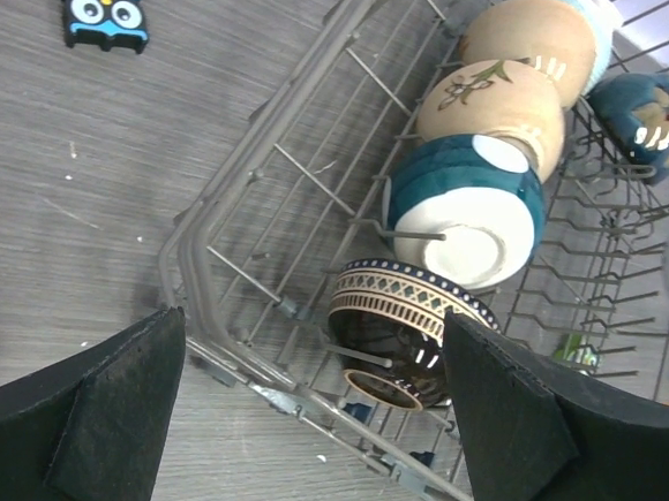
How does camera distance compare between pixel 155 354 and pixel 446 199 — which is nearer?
pixel 155 354

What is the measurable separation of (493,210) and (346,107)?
0.518ft

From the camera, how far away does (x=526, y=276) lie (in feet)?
1.734

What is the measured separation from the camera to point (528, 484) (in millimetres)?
87

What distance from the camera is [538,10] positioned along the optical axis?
1.302 feet

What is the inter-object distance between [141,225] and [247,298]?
0.089 m

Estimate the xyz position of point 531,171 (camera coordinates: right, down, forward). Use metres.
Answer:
(0.131, -0.053, 0.336)

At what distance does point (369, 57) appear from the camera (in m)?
0.443

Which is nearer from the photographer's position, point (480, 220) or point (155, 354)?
point (155, 354)

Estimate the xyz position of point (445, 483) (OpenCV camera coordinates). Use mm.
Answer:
(53, 111, 236)

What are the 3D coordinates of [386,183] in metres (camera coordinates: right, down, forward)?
(0.038, -0.048, 0.364)

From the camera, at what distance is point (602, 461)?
65mm

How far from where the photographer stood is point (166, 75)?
340 mm

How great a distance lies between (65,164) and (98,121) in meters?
0.035

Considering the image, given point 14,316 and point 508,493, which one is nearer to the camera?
point 508,493

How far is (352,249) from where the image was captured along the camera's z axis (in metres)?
0.413

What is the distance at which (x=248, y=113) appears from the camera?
1.222 ft

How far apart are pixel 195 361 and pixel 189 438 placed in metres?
0.051

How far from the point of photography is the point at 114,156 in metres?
0.316

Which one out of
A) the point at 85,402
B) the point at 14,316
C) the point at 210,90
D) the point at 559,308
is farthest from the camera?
the point at 559,308

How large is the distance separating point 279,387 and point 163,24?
0.895ft

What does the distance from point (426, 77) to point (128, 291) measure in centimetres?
32.9

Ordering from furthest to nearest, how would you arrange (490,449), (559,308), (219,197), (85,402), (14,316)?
(559,308) → (14,316) → (219,197) → (490,449) → (85,402)
